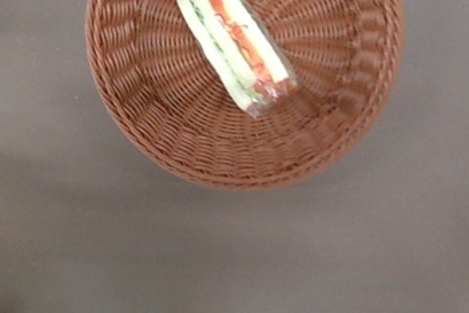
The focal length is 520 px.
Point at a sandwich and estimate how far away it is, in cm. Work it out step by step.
Pixel: (234, 39)
Edges: (206, 57), (257, 20)
Size in pixels = √((257 − 206)² + (57 − 20)²) = 63 px
Physical size ≈ 5.3 cm
Distance from the camera = focal length × physical size / size in pixels = 520 × 5.3 / 63 = 43.7 cm
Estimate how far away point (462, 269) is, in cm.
62.9
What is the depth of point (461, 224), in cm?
60.6
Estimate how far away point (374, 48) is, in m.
0.49
